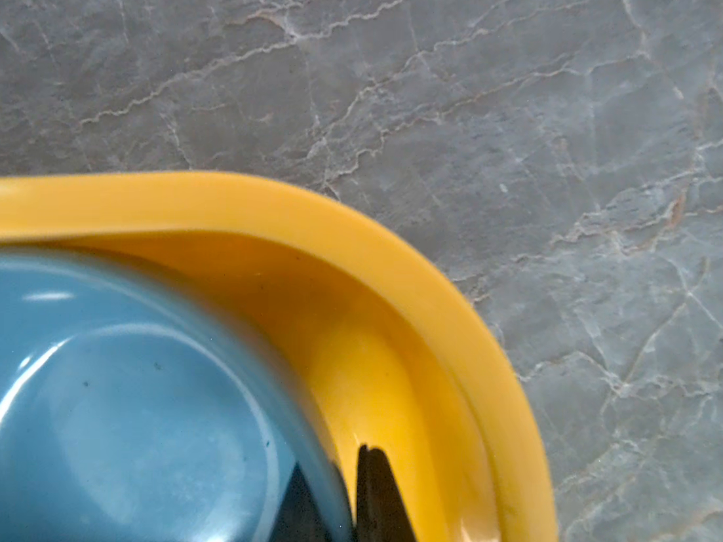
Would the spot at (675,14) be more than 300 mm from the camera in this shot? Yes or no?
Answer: No
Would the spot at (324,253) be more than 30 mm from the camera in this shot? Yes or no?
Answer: Yes
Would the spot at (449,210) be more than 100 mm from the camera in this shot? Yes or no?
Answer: Yes
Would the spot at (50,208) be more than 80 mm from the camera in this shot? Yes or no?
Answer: No
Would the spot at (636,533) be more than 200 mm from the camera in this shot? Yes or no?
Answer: No
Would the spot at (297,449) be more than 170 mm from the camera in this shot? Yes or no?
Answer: No
